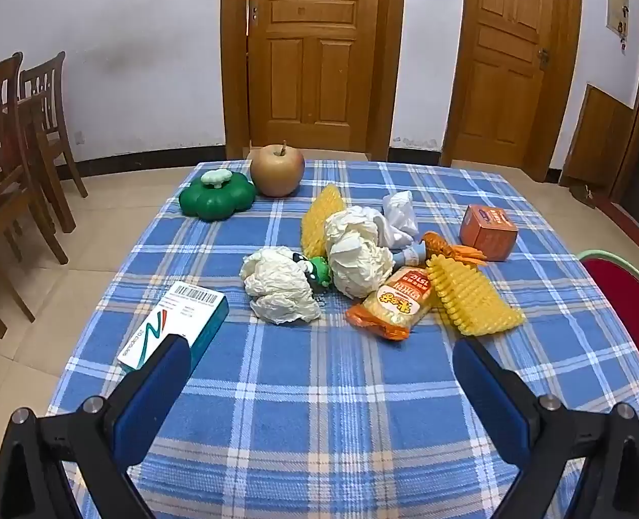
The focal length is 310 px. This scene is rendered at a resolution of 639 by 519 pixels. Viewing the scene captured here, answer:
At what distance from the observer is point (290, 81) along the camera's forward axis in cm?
173.9

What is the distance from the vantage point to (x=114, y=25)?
1.124m

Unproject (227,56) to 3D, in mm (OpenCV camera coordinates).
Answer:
(-510, -1099, 1386)

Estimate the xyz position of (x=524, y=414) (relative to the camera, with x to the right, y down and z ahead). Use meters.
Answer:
(0.052, 0.040, 0.059)

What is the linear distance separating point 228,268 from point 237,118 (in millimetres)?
1658

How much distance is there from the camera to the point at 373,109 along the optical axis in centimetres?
173.3

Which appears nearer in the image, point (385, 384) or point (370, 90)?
point (385, 384)

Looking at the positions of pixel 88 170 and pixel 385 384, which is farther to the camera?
pixel 88 170

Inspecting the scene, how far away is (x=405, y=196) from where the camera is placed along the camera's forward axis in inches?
13.91

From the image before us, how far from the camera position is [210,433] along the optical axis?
16.4 cm

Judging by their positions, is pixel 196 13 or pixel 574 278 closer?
pixel 574 278

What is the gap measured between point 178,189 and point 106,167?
6.270 feet

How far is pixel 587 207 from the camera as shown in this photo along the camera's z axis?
169.3 centimetres

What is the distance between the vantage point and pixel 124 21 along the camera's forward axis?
44.25 inches

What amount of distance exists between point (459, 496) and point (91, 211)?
1928mm

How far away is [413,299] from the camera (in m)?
0.233

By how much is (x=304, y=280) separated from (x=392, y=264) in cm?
7.5

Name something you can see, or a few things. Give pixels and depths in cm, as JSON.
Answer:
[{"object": "carton", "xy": [175, 323], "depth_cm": 20.8}, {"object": "tablecloth", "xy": [328, 393], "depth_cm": 19.3}, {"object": "apple", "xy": [276, 170], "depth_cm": 36.2}, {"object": "small box", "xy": [488, 231], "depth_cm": 28.3}, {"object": "white tissue", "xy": [399, 215], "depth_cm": 31.8}]
